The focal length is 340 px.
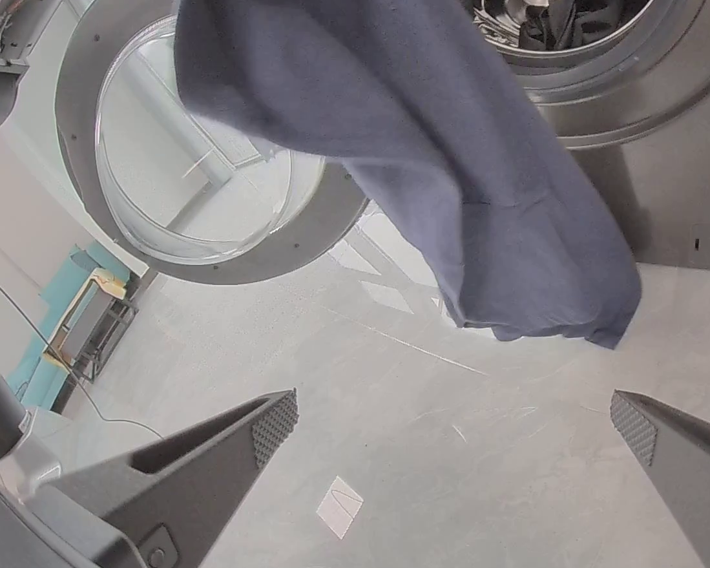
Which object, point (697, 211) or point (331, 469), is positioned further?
point (331, 469)

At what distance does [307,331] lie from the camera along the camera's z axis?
2.829ft

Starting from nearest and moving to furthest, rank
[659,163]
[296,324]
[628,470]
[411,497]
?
[659,163] < [628,470] < [411,497] < [296,324]

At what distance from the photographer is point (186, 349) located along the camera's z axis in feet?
4.43

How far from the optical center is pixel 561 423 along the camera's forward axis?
36.4cm

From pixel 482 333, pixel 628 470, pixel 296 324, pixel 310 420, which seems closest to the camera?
pixel 628 470

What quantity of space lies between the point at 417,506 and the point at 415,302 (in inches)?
14.69

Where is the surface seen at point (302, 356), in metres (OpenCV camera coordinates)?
(-0.128, 0.171, 0.818)

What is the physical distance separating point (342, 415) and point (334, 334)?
203 mm

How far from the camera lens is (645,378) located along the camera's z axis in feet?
1.02

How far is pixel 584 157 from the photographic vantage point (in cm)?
29.7

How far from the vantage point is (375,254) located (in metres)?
0.87

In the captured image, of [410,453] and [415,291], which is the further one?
[415,291]

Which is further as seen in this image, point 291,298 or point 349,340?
point 291,298

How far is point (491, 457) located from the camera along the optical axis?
1.328 ft

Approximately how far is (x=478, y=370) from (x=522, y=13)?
2.029ft

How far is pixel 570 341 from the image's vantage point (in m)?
0.41

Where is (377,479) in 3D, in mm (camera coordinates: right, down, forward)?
(22, 307, 502)

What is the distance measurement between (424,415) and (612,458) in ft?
0.92

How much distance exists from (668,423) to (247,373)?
980mm

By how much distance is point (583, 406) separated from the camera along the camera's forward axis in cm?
35.4

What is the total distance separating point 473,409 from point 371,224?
0.64 meters

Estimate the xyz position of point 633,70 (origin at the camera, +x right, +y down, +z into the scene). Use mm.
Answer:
(234, -183, 184)
